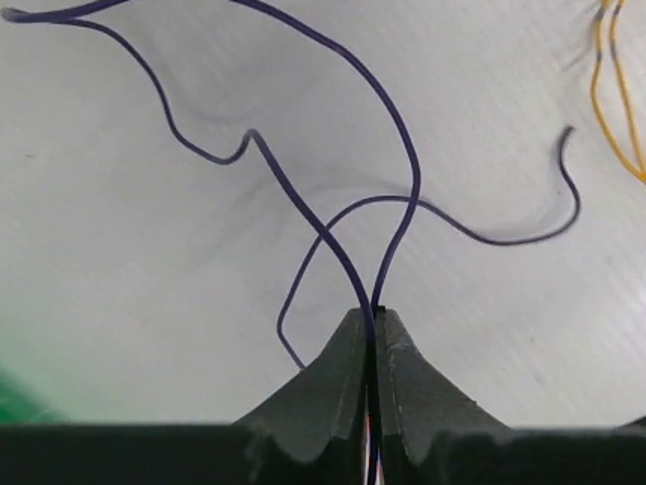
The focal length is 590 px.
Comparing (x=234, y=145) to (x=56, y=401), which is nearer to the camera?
(x=234, y=145)

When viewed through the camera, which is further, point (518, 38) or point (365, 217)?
point (365, 217)

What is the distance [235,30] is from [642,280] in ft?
0.56

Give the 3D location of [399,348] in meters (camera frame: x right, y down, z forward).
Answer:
(0.015, 0.020, 0.110)

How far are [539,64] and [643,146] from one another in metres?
0.05

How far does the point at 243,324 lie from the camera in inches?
9.59

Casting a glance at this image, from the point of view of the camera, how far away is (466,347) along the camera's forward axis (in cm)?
23.5

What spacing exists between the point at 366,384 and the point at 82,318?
0.19m

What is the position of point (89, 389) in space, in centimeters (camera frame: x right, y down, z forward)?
(-10.3, 6.5, 27.1)

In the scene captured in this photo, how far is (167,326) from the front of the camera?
0.25 metres

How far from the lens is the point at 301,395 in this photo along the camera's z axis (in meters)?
0.09

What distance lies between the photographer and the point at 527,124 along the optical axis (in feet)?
0.63

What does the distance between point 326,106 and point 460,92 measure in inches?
1.75

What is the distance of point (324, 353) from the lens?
111 mm

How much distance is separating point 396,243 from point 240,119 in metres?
0.07

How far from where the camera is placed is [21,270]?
24.5cm

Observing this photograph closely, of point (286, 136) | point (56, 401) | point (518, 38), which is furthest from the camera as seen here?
point (56, 401)

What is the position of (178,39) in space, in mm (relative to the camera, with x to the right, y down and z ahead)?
(-46, -65, 196)

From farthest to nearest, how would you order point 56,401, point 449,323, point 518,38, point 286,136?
point 56,401 → point 449,323 → point 286,136 → point 518,38

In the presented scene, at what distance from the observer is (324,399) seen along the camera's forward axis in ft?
0.29

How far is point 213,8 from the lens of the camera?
0.19 m

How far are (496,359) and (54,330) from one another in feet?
0.61
